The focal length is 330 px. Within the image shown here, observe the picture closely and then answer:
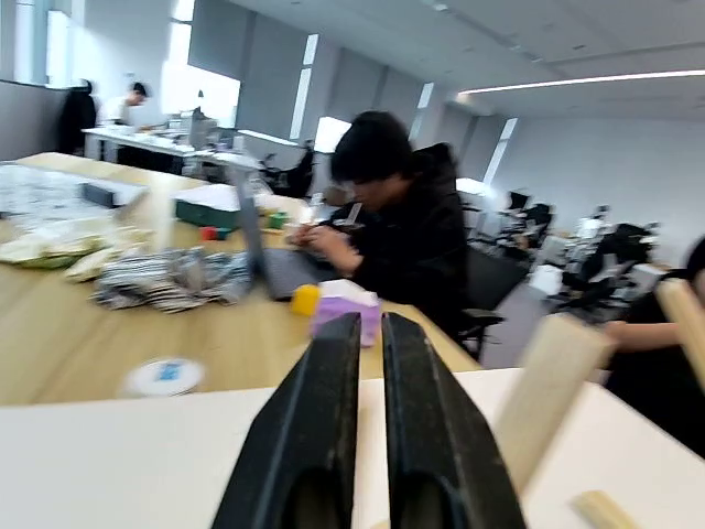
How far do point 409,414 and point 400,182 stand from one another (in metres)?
0.960

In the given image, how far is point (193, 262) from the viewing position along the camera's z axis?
2.126 ft

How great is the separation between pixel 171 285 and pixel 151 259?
85 mm

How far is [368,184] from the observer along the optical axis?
94.4 cm

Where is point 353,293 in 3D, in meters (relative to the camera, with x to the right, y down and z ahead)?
(-0.020, 0.007, 0.645)

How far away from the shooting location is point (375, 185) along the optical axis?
0.946m

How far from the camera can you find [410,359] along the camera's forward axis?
2.76 inches

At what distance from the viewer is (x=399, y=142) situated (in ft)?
3.003

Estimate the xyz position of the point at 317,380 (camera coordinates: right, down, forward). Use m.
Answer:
(-0.009, 0.018, 0.065)

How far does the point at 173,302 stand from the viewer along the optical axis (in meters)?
0.587

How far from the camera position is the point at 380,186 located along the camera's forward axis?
37.26 inches

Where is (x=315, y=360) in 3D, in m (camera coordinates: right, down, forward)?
(-0.010, 0.015, 0.070)

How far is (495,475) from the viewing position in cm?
5.3

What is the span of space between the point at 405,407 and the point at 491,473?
0.017 metres

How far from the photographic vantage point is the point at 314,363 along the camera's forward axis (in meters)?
0.069
